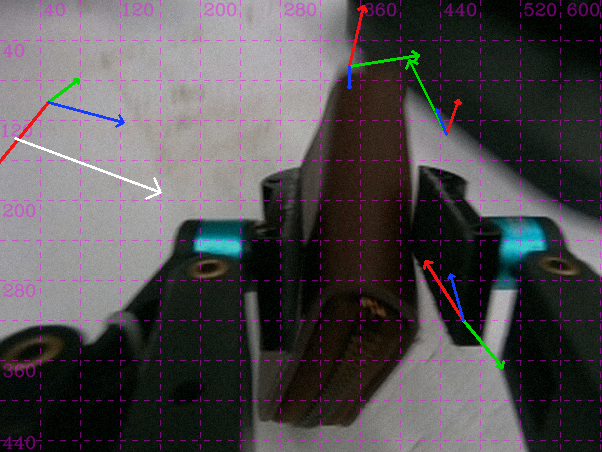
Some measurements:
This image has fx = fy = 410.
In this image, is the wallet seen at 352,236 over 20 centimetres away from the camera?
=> no
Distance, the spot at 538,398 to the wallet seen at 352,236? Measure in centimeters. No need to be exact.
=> 5 centimetres
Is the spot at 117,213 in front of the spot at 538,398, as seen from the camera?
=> no
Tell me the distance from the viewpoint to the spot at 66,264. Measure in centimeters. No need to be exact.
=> 19 centimetres
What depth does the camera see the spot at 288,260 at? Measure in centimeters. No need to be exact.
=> 9 centimetres
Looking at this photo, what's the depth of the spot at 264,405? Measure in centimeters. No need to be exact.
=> 12 centimetres
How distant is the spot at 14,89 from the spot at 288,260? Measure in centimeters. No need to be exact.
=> 28 centimetres
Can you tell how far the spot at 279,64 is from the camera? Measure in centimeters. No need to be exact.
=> 30 centimetres
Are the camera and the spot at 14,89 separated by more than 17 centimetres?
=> yes
